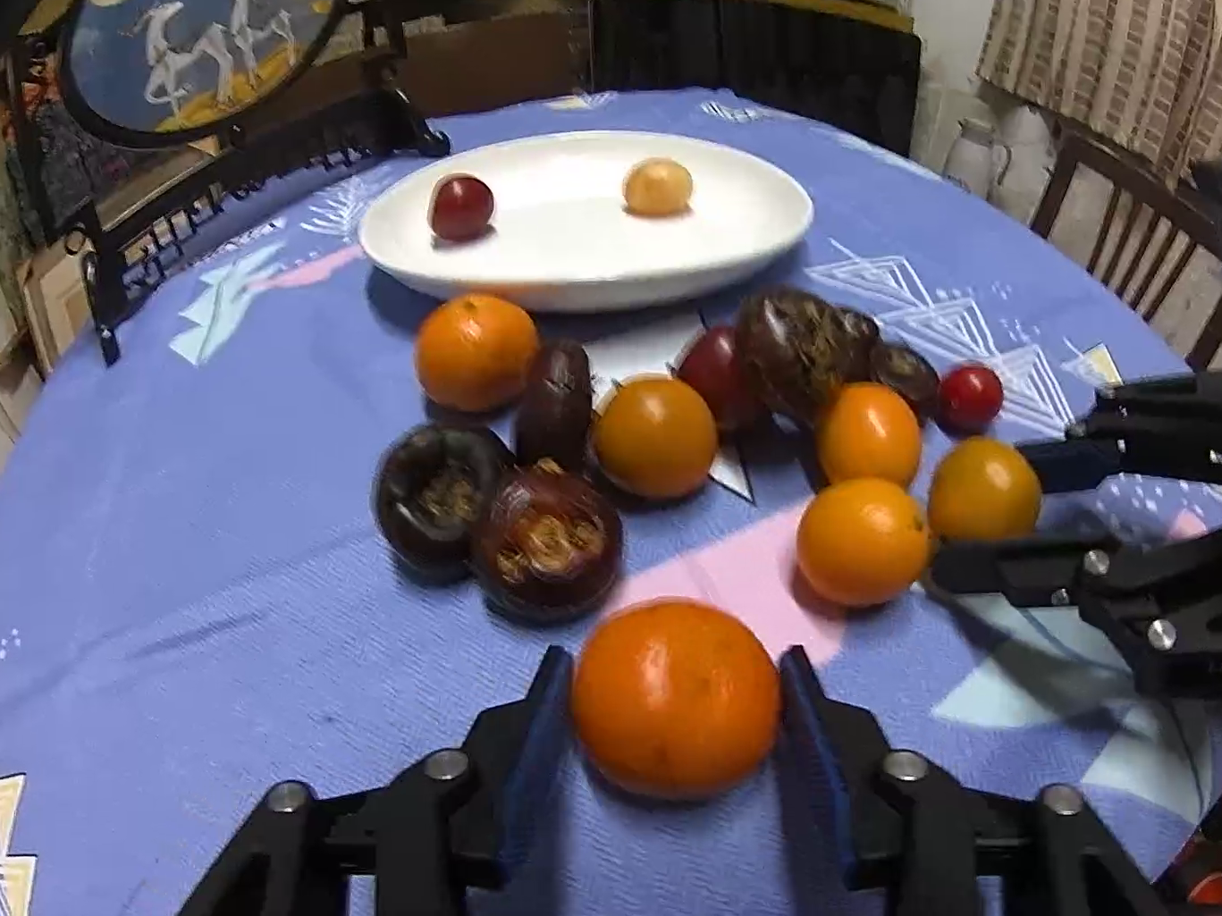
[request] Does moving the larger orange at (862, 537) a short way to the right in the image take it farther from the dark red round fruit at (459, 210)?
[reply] yes
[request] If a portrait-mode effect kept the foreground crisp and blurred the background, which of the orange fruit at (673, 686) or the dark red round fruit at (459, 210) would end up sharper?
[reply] the orange fruit
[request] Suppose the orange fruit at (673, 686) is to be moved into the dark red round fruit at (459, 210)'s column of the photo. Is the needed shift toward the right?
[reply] no
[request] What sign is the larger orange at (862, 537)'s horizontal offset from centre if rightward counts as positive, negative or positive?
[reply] positive
